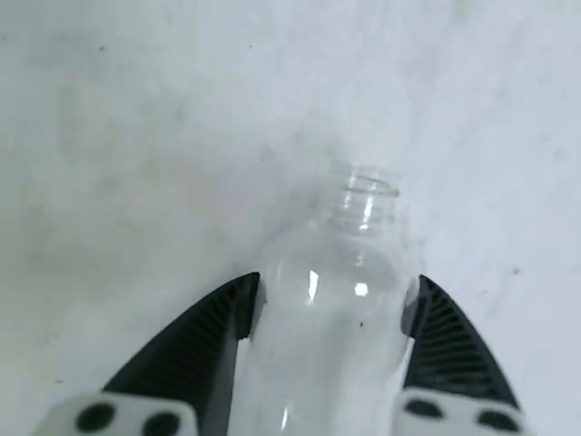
Is pixel (233, 84) less than 0.2 m from the camera? Answer yes or no.
Answer:
Yes
Please determine whether pixel (494, 313) is closer to the camera than pixel (433, 320). Answer yes or no.
Answer:
No
Measure how far pixel (189, 359) and pixel (433, 320) are from each other.
Answer:
0.062 m
distance camera pixel (270, 83)
Answer:
0.117 m
From the camera's point of view, is pixel (122, 54) more than 0.08 m away? Answer yes or no.
Answer:
Yes
which one is more distant pixel (136, 68) or pixel (189, 359)
Answer:
Pixel (136, 68)
